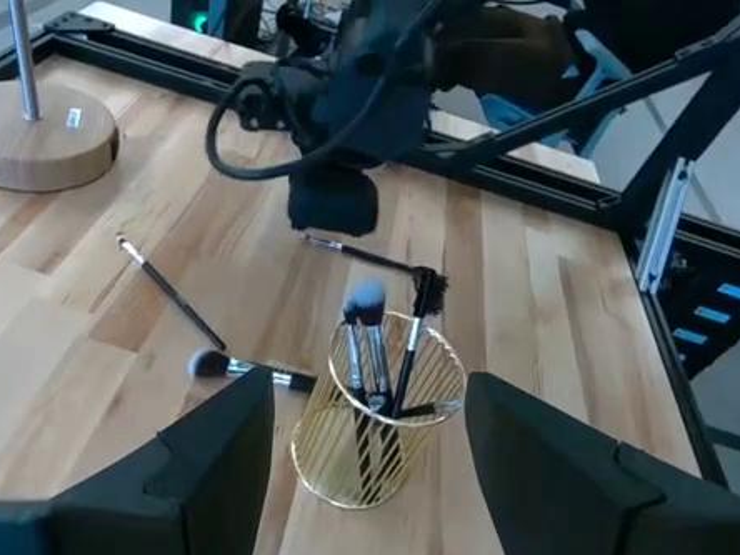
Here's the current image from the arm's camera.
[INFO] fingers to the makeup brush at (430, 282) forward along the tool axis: 0.199 meters.
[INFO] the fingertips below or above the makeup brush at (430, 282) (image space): Below.
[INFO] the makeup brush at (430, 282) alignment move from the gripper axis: Right 0.046 meters, then down 0.039 meters.
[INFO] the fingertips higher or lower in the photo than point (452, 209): Lower.
